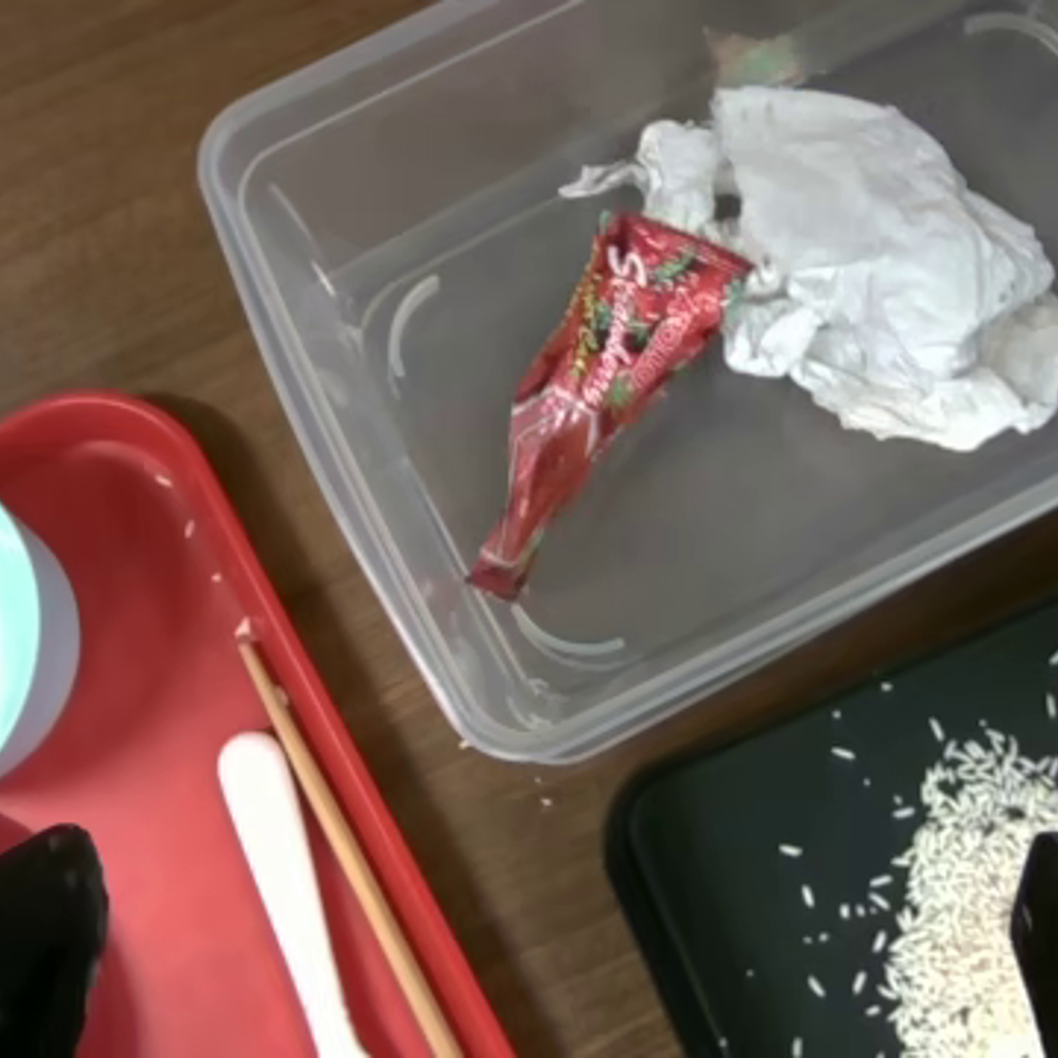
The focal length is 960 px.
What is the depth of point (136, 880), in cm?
30.9
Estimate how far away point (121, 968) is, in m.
0.304
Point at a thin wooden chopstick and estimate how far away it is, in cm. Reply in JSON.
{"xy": [342, 839], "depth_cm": 30.2}
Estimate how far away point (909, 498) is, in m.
0.322
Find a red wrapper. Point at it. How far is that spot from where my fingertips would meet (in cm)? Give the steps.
Where the fingertips would meet: at (556, 877), depth ≈ 9.5 cm
Red wrapper: at (642, 321), depth ≈ 31.6 cm
Ahead = object depth - fingertip depth = 31.6 - 9.5 = 22.1 cm
Right of the fingertips ≈ 2.8 cm
Down from the fingertips ≈ -10.3 cm
Straight-line distance = √(ahead² + right² + down²) = √(22.1² + 2.8² + (-10.3)²) = 24.5 cm
